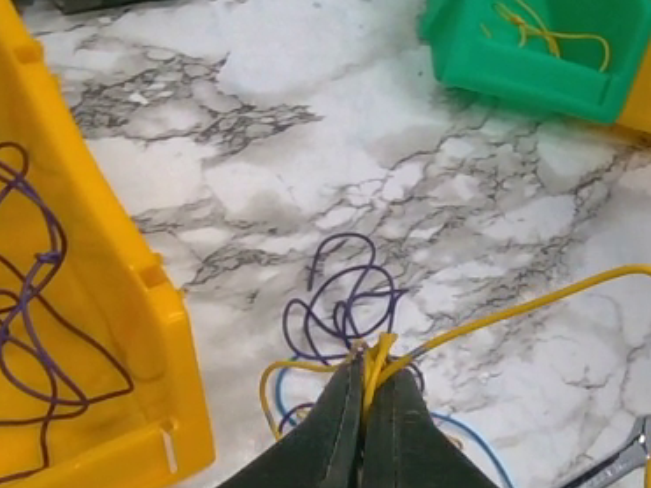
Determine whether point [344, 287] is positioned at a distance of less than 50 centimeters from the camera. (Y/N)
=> Y
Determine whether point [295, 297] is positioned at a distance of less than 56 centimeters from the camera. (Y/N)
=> Y
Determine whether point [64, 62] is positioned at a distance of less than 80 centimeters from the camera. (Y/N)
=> Y
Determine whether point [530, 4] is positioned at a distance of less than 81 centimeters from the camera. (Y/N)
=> Y
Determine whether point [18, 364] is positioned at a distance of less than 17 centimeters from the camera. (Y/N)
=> N
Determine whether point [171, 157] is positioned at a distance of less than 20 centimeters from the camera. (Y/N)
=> N
